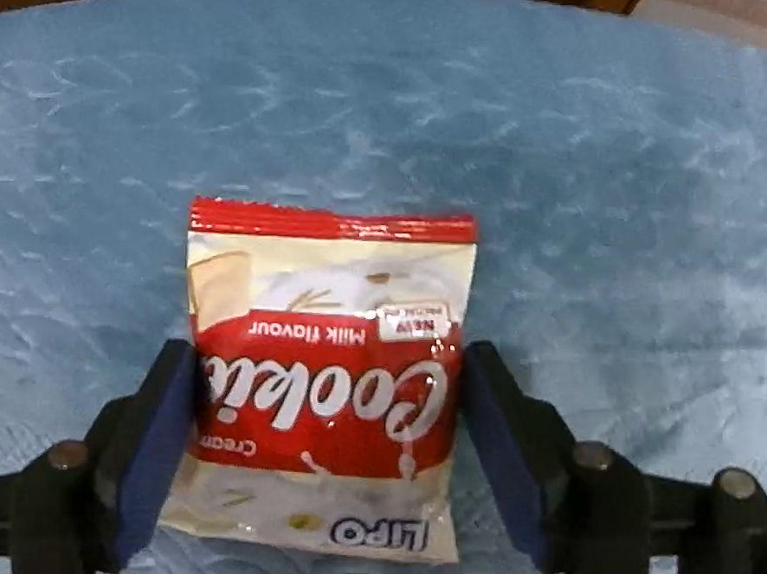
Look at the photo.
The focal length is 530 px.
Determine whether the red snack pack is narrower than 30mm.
No

